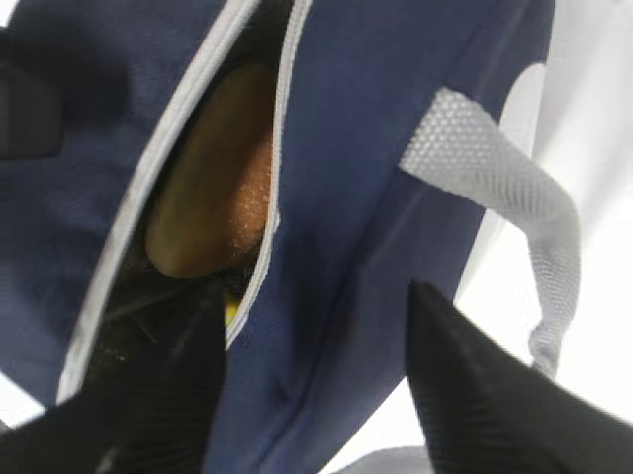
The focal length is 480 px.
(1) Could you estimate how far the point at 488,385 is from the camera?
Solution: about 8 centimetres
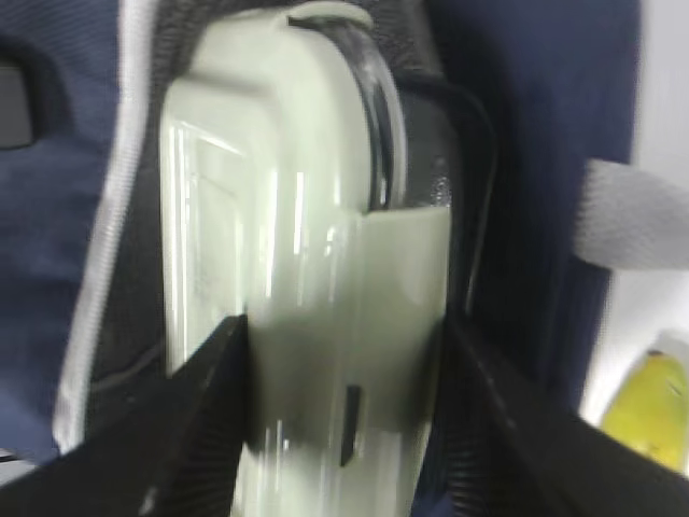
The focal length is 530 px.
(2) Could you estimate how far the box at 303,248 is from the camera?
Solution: about 9 centimetres
